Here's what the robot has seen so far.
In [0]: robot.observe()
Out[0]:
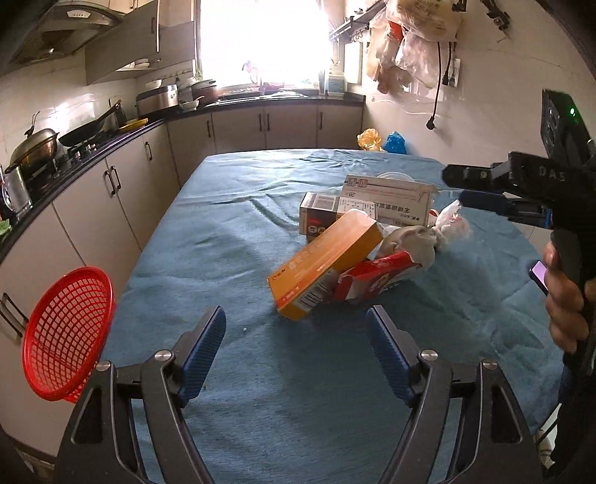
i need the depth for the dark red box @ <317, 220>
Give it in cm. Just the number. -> 22.4
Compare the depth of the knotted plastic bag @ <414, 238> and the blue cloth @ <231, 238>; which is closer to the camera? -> knotted plastic bag
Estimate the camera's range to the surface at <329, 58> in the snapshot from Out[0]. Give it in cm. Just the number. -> 141.9
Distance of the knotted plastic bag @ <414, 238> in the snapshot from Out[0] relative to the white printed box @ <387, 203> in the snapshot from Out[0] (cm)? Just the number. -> 5.6
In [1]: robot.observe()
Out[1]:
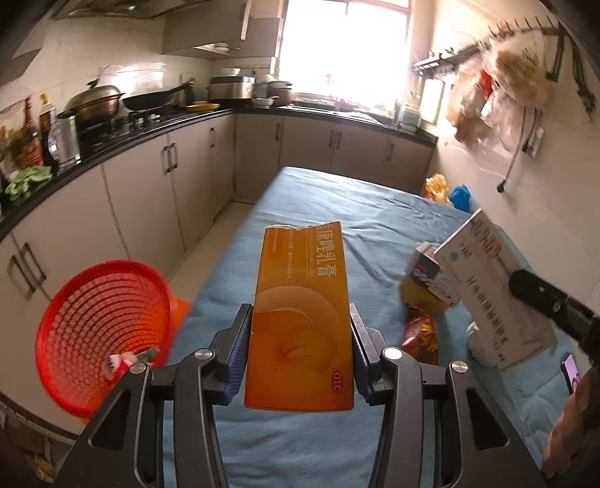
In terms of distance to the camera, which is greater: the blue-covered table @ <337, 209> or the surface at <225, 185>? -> surface at <225, 185>
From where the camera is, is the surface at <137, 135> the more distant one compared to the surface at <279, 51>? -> nope
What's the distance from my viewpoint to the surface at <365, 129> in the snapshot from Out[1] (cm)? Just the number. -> 134.3
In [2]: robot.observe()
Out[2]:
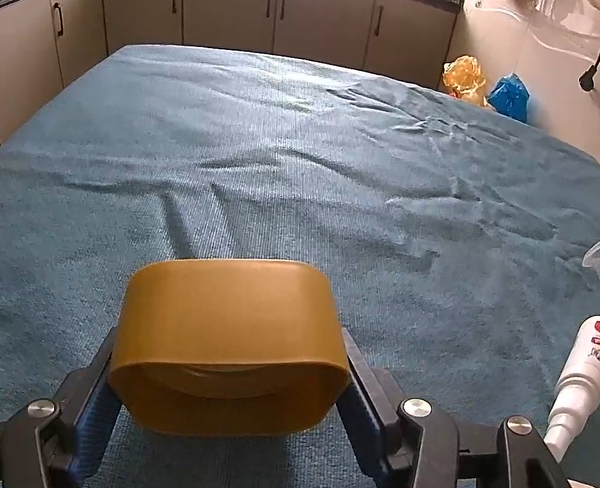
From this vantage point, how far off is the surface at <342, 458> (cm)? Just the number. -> 12.0
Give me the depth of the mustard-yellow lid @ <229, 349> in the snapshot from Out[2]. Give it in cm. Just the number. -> 7.8
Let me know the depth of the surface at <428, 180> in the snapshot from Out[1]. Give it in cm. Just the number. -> 94.1
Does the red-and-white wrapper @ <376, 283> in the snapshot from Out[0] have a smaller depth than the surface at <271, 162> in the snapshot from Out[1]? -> yep
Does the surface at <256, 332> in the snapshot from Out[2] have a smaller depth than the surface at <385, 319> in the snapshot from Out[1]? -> yep
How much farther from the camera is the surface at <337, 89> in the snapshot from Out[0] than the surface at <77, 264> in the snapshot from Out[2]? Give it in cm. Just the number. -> 144.3
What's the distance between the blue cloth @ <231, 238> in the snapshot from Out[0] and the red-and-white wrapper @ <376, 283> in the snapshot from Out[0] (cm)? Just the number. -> 18.7
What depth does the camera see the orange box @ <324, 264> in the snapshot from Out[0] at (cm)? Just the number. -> 17.3
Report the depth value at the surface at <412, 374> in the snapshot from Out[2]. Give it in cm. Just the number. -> 15.1
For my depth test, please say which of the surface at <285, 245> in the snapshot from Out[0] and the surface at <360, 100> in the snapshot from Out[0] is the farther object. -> surface at <360, 100> in the snapshot from Out[0]
